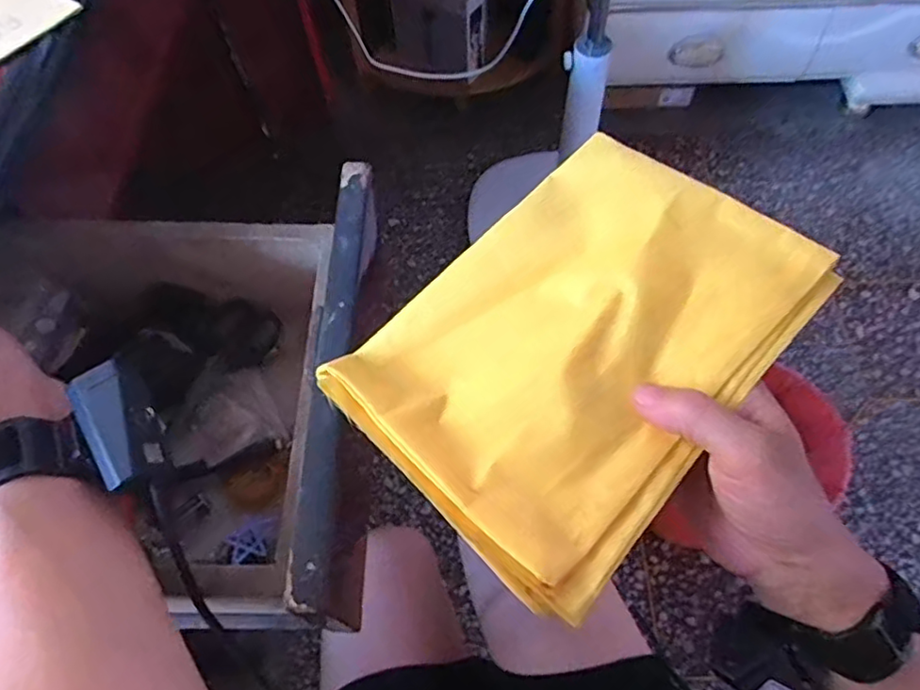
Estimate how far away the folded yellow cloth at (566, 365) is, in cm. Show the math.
Edges: (798, 232), (516, 598)
Physical span: about 23.8 cm
Span in the image = sqrt((798 - 516)^2 + (598 - 232)^2) = 462 px
Focal length: about 610 px
Distance = focal length * physical span / span in the image = 610 * 23.8 / 462 = 31.4 cm
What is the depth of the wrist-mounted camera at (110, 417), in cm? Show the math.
Edges: (95, 366), (145, 477)
Physical span: about 6.5 cm
Span in the image = sqrt((145 - 95)^2 + (477 - 366)^2) = 122 px
Distance = focal length * physical span / span in the image = 610 * 6.5 / 122 = 32.5 cm
